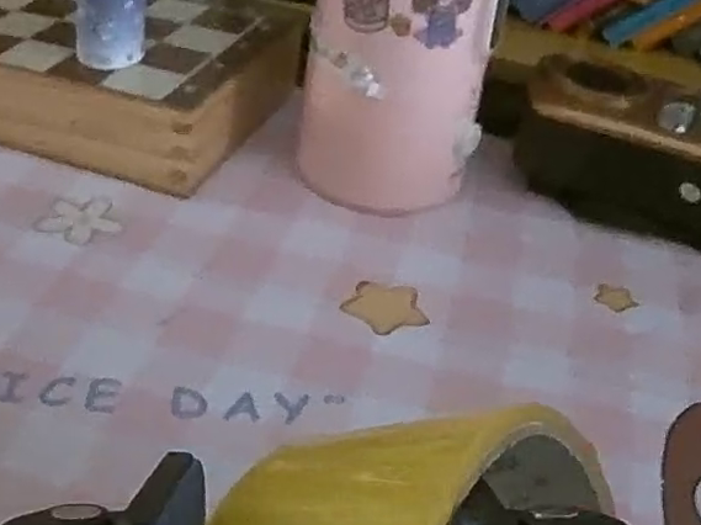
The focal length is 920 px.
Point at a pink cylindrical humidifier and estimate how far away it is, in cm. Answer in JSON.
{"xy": [408, 28], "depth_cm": 38.3}
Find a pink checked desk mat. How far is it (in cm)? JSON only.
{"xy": [316, 287], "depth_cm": 38.1}
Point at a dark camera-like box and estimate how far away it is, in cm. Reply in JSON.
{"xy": [648, 139], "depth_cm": 42.6}
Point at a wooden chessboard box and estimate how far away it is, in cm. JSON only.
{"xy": [20, 53], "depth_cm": 43.3}
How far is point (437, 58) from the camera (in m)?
0.39
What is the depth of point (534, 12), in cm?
56.7
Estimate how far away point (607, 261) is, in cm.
42.5
